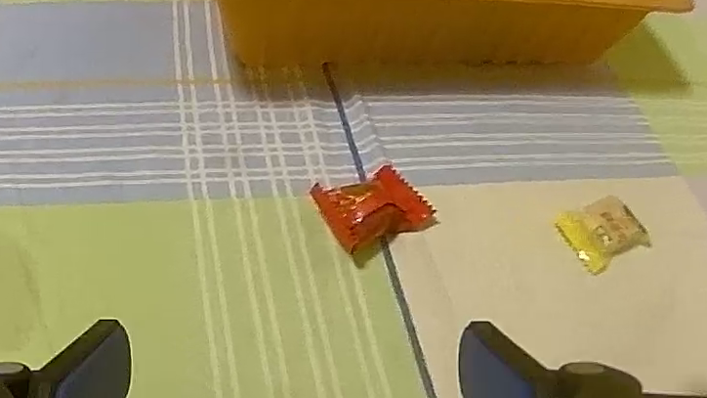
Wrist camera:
<question>Real size question: the orange tray at x=420, y=32 or the yellow candy at x=603, y=230, which is bigger?</question>
<answer>orange tray</answer>
<question>In this wrist-camera shot, is the yellow candy at x=603, y=230 to the right or the left of the red candy at x=371, y=208?</question>
<answer>right</answer>
<question>What vertical direction in the picture is the red candy at x=371, y=208 from the orange tray at x=420, y=32, up or down?</question>
<answer>down</answer>
<question>For grasp planning: is the width of the red candy at x=371, y=208 more than 6 centimeters? Return a boolean.</question>
<answer>False</answer>
<question>Which horizontal direction does the orange tray at x=420, y=32 take toward the yellow candy at x=603, y=230 in this image, right or left?</question>
<answer>right</answer>
<question>In image coordinates, must the yellow candy at x=603, y=230 move up or down to reach the orange tray at x=420, y=32?</question>
<answer>up</answer>
